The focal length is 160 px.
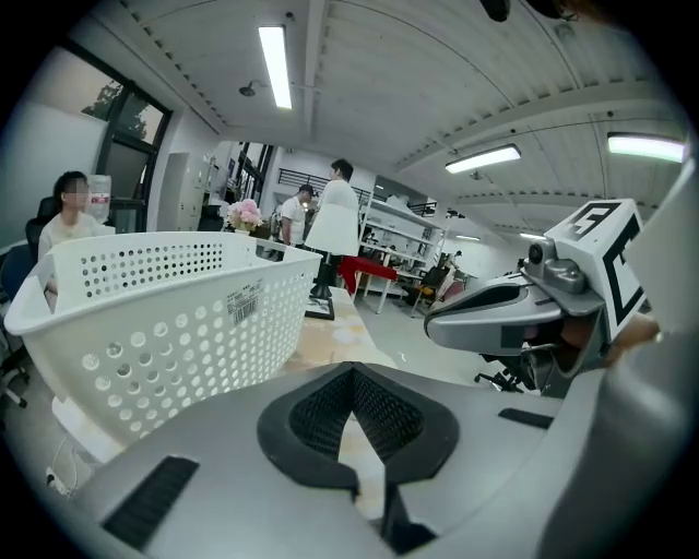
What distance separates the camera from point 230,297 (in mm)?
122

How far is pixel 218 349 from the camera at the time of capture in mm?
121

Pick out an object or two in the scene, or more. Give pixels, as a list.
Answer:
- basket (164,317)

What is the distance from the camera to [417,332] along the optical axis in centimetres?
243.1

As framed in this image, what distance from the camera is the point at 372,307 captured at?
9.770 feet

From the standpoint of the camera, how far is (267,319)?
189mm

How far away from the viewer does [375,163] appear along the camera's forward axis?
9.912 ft

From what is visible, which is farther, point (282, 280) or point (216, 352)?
point (282, 280)

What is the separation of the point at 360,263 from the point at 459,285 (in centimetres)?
208.7

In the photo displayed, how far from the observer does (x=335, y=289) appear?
0.81 meters

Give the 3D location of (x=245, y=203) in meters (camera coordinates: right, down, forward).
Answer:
(-0.395, -0.302, 0.535)

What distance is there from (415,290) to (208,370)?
3020 millimetres

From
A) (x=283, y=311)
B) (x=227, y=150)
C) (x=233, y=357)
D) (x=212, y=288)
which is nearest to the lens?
(x=212, y=288)

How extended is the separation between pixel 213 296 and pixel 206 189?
3.37m

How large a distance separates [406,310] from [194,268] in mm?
3381

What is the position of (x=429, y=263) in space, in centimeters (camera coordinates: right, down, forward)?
(200.8, -47.5, 385.8)

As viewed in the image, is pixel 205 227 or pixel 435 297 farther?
pixel 435 297

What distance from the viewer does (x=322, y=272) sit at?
690mm
